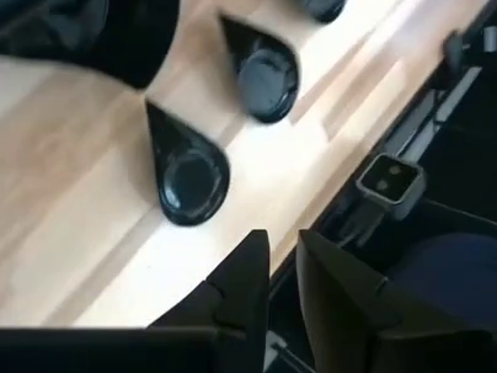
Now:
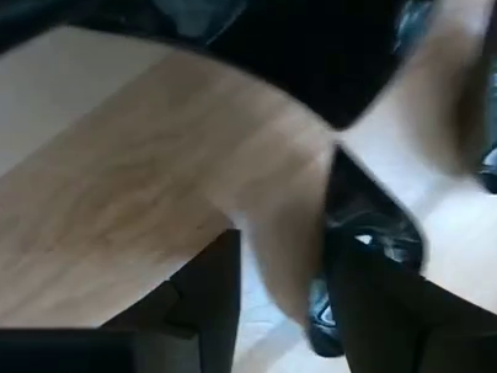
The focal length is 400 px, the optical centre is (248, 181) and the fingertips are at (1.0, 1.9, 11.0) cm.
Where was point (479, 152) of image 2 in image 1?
[245, 101]
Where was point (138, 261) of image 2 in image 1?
[60, 172]
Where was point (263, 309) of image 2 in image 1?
[136, 203]
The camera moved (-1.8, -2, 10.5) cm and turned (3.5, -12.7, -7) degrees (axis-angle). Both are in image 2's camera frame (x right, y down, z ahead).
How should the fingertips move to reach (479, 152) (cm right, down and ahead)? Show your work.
Same point in image 1: (245, 101)
Lens distortion: small
With the camera's turn undone = (245, 101) rotated by (-3.5, 12.7, 7) degrees = (343, 130)
Shift in x = 343 - 479 = -136 px
Pixels from centre = 343 - 248 = 95 px
Depth = (focal length * move right - pixels from centre * move ahead) / shift = (400 * (-1.8) - 95 * 10.5) / (-136) = (-720 - 997.5) / (-136) = -1717.5 / (-136) = 12.6 cm
Right of the camera = (x - centre x) * depth / focal length = (479 - 248) * 12.6 / 400 = 7.3 cm
Down from the camera = (y - centre y) * depth / focal length = (152 - 181) * 12.6 / 400 = -0.9 cm
Offset = (right, down, depth) - fingertips = (7.3, -0.9, 12.6) - (1.0, 1.9, 11.0) = (6.3, -2.8, 1.6) cm
If I closed now, would that point be between the fingertips? no
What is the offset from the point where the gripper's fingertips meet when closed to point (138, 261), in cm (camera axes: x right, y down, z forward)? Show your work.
Same point in image 1: (60, 172)
Lens distortion: small
With the camera's turn undone = (60, 172) rotated by (-3.5, 12.7, 7) degrees = (160, 180)
Shift in y = 180 - 261 = -81 px
Pixels from centre = 180 - 181 = -1 px
Depth = (focal length * move down - pixels from centre * move ahead) / shift = (400 * (-2) - (-1) * 10.5) / (-81) = (-800 - (-10.5)) / (-81) = -789.5 / (-81) = 9.7 cm
Right of the camera = (x - centre x) * depth / focal length = (138 - 248) * 9.7 / 400 = -2.7 cm
Down from the camera = (y - centre y) * depth / focal length = (261 - 181) * 9.7 / 400 = 1.9 cm
Offset = (right, down, depth) - fingertips = (-2.7, 1.9, 9.7) - (1.0, 1.9, 11.0) = (-3.7, 0.0, -1.3) cm
If I closed now, would that point be between the fingertips? maybe
